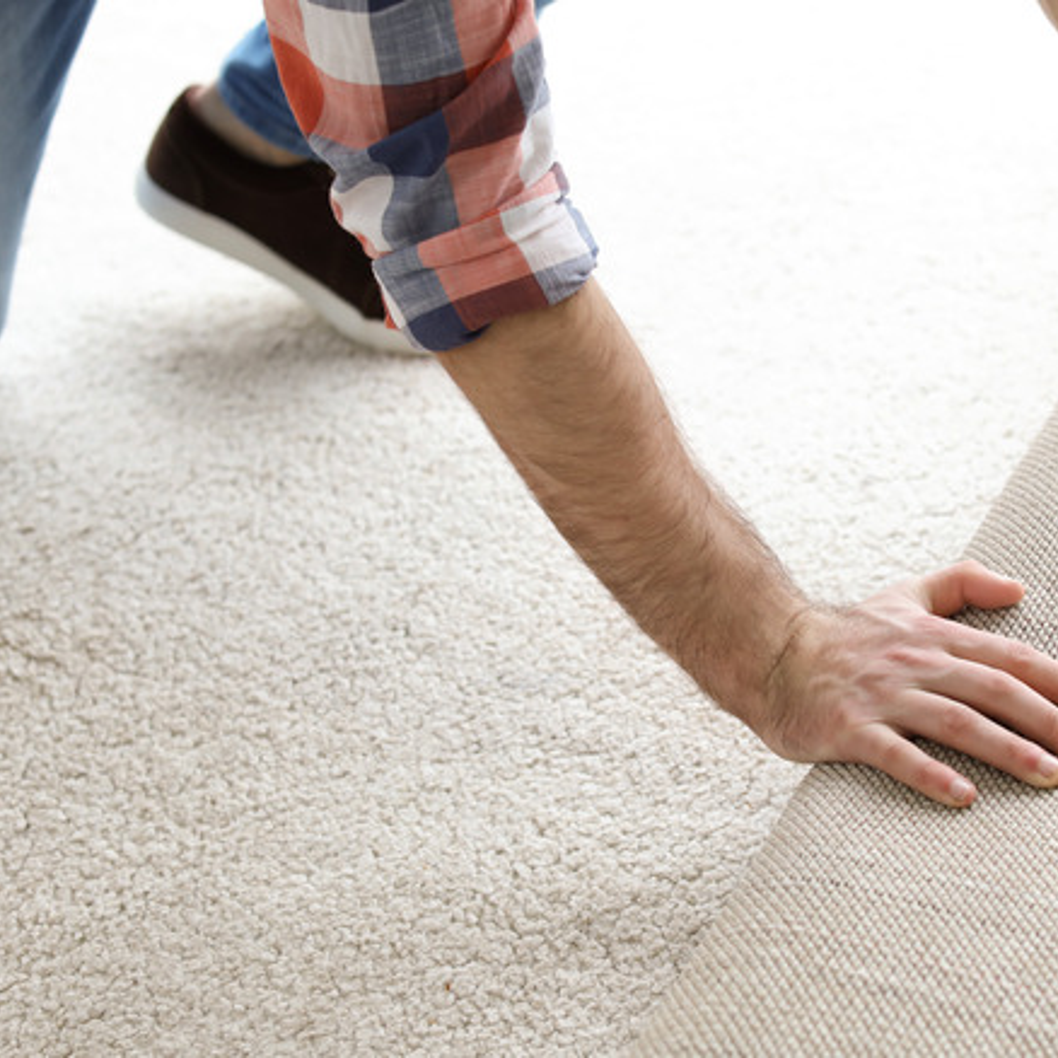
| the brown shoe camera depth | 1.60 meters |
